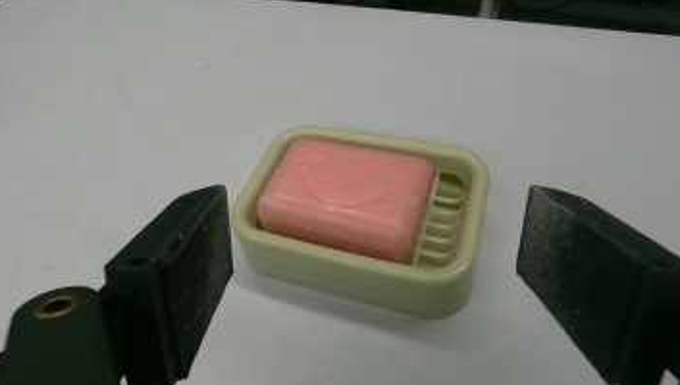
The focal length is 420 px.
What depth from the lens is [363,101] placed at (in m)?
0.31

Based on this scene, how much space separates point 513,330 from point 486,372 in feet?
0.08

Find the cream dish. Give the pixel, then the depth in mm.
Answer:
(357,274), 191 mm

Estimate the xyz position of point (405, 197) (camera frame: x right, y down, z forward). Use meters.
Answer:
(0.030, 0.002, 0.193)

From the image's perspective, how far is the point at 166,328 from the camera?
0.07m

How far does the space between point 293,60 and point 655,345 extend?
12.94 inches

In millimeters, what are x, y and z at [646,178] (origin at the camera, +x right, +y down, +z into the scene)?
(176, -8, 238)

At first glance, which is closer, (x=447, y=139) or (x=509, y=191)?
(x=509, y=191)

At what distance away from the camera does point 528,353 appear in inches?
7.30

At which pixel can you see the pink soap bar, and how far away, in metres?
(347, 197), 0.196 metres

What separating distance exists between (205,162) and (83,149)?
0.338 feet

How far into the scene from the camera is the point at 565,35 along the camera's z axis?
1.091 ft

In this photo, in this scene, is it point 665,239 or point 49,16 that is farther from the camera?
point 49,16

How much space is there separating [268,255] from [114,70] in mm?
277

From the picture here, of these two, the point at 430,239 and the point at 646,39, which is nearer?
the point at 430,239

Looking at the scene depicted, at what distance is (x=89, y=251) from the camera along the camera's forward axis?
25.0 cm

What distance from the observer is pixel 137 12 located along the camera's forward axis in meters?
0.44

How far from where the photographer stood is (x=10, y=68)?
0.40 meters

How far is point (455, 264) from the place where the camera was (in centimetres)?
18.2
